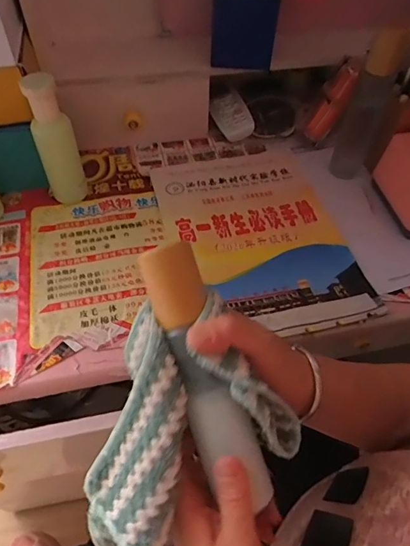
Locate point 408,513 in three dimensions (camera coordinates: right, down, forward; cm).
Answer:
(12.2, 14.5, 25.5)

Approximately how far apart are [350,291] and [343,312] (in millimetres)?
32

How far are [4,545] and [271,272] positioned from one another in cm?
90.1

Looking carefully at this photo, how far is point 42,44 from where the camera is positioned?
62.6 centimetres

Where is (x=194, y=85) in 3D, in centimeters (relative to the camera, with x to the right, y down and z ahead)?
(-1.5, -27.1, 60.6)

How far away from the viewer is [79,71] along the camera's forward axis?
0.641 meters

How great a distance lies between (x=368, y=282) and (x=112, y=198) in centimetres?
33.2

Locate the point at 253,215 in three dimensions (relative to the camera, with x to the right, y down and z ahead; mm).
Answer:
(63, -74, 538)

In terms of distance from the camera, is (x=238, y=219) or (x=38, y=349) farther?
(x=238, y=219)

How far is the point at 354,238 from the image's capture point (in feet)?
1.686

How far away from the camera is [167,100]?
60.7 cm

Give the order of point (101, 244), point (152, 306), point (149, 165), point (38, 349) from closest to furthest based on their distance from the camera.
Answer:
point (152, 306) → point (38, 349) → point (101, 244) → point (149, 165)

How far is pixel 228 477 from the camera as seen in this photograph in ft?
0.812

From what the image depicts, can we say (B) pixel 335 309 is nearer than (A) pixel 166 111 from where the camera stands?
Yes

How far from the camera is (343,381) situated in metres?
0.342

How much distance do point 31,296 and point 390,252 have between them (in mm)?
416

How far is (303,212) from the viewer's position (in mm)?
545

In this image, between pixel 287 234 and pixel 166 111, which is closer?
pixel 287 234

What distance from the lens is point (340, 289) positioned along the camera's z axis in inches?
18.36

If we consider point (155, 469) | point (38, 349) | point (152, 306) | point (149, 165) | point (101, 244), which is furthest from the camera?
point (149, 165)

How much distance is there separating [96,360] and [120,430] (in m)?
0.160

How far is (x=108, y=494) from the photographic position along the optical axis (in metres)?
0.254

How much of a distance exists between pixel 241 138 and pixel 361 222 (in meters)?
0.221
